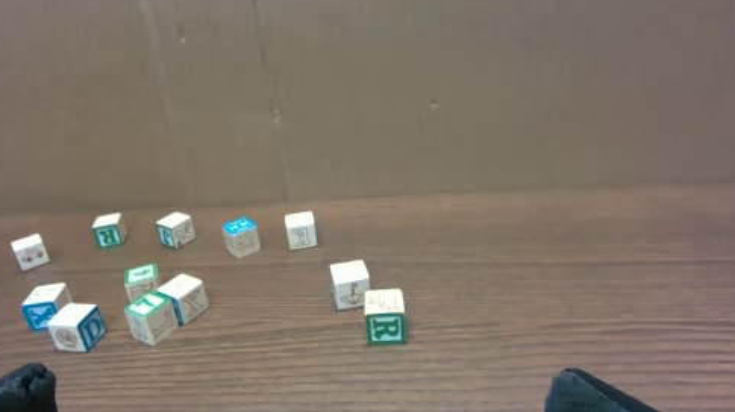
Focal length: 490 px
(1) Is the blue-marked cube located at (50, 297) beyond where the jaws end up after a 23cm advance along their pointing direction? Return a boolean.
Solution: True
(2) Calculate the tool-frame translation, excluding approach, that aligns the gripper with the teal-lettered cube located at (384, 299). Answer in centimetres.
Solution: Right: 5.3cm, down: 15.2cm.
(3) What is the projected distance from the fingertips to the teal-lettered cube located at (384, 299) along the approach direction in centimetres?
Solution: 25.1cm.
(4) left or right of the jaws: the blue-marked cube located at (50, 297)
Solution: Left.
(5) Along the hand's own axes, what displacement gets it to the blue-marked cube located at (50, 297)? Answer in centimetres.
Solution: Left: 24.7cm, down: 19.1cm, forward: 30.8cm.
